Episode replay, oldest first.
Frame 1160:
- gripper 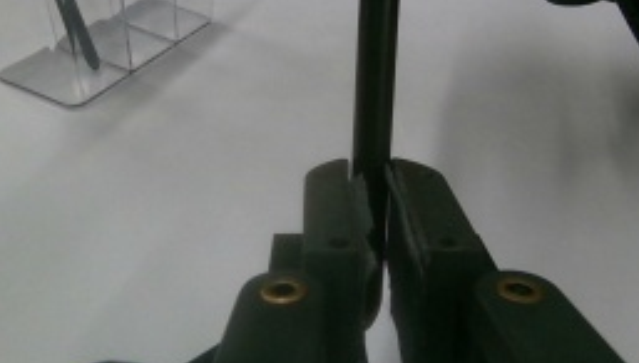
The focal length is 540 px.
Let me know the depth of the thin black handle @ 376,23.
95 mm.
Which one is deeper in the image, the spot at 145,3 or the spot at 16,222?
The spot at 145,3.
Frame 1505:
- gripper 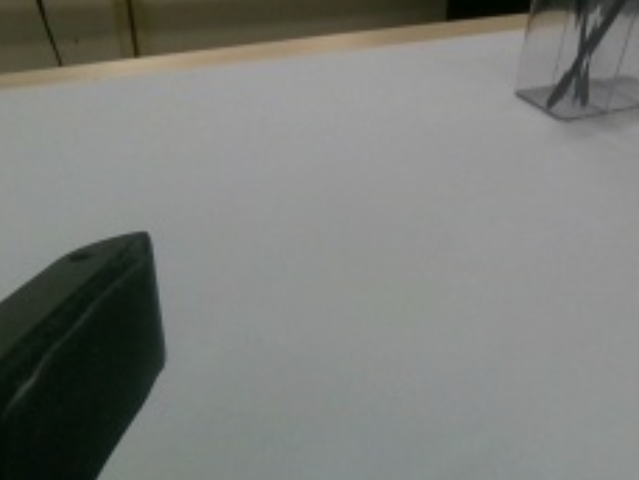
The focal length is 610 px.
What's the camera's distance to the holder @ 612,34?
384 mm.
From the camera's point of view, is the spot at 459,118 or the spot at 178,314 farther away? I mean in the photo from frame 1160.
The spot at 459,118.
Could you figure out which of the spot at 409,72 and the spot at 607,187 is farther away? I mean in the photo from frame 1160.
The spot at 409,72.
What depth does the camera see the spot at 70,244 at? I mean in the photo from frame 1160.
209 mm.
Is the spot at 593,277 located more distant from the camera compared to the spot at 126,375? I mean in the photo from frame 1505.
Yes.
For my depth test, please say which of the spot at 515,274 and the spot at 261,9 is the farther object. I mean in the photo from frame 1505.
The spot at 261,9.
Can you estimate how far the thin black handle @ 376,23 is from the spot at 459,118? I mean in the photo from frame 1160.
219 mm.
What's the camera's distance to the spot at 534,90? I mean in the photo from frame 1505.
430 mm.
